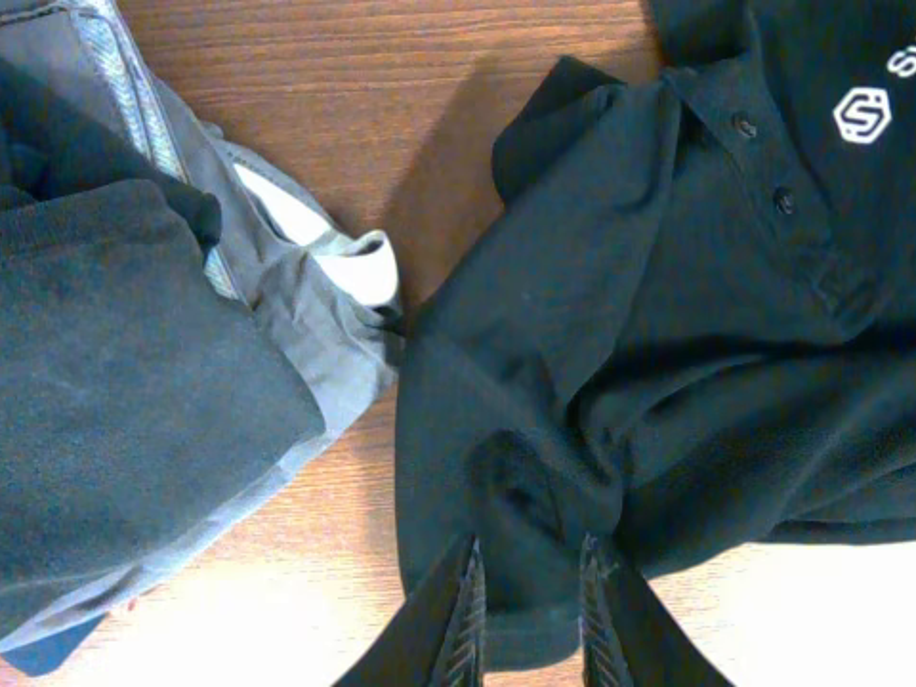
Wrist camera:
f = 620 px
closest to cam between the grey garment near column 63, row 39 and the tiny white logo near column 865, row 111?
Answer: the grey garment
